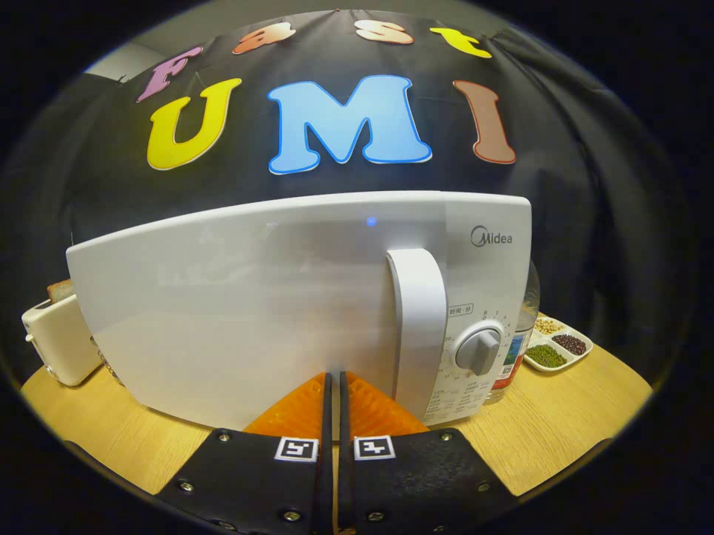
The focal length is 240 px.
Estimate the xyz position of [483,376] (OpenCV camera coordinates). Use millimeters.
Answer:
(106, 100, 161)

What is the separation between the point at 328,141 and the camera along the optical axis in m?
0.438

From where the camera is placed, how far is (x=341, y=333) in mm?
131

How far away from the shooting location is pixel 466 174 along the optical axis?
1.518 ft

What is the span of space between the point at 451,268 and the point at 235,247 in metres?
0.117

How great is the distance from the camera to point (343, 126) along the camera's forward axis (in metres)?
0.431

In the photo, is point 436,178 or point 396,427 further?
point 436,178

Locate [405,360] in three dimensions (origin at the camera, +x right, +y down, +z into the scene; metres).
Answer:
(0.025, 0.052, 0.111)

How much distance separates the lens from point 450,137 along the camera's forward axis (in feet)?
1.451

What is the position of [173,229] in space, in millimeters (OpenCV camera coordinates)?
(-104, -27, 110)

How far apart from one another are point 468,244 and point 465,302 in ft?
0.130

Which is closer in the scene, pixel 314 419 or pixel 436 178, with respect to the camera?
pixel 314 419

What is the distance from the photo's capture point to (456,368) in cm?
15.3

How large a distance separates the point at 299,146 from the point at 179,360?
0.481 m

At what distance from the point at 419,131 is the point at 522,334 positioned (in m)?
0.481

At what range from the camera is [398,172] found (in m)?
0.456

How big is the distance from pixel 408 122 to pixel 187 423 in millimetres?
699

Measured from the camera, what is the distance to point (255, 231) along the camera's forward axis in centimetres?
11.5

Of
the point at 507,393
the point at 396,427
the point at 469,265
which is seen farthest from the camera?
the point at 507,393

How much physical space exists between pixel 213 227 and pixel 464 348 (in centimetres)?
17.4

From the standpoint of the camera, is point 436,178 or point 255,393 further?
point 436,178

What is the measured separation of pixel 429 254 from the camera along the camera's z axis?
0.120 metres

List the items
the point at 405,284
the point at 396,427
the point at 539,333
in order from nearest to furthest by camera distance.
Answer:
the point at 396,427
the point at 405,284
the point at 539,333
